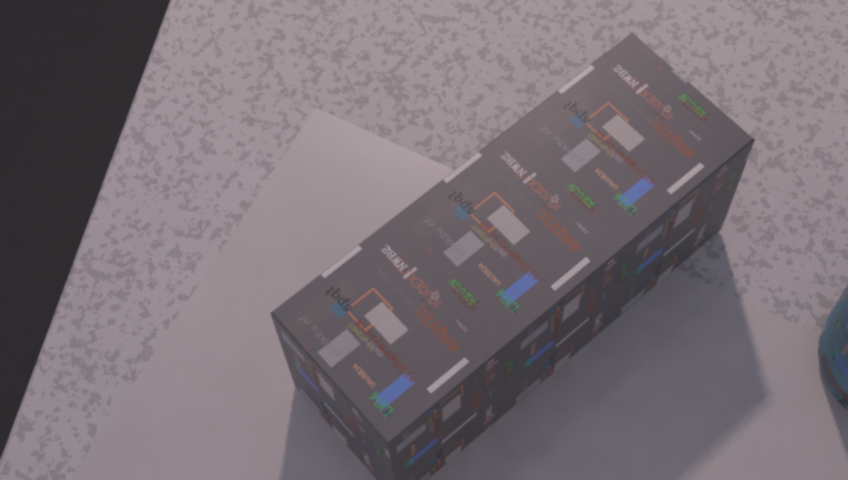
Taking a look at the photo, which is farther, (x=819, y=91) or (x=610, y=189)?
(x=819, y=91)

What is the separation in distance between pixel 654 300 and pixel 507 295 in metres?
0.111

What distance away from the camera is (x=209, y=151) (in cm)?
63.6

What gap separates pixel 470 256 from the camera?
516 millimetres

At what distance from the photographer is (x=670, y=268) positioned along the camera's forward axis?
0.592 m

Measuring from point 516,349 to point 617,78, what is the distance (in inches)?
4.82

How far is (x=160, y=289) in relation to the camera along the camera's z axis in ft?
1.983

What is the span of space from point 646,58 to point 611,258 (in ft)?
0.305

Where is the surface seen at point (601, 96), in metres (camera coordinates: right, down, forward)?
(0.072, -0.058, 0.546)

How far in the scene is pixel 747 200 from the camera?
2.019 ft

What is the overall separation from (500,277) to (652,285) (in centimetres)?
10.8

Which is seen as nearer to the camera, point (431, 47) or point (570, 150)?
point (570, 150)

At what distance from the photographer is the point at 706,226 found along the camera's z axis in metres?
0.583

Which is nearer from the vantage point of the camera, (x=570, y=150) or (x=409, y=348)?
(x=409, y=348)

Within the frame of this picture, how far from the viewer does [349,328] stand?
1.653 feet

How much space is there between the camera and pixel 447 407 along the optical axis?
50.2 centimetres

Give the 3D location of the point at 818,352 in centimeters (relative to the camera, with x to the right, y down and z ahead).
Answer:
(16.9, 4.8, 57.5)
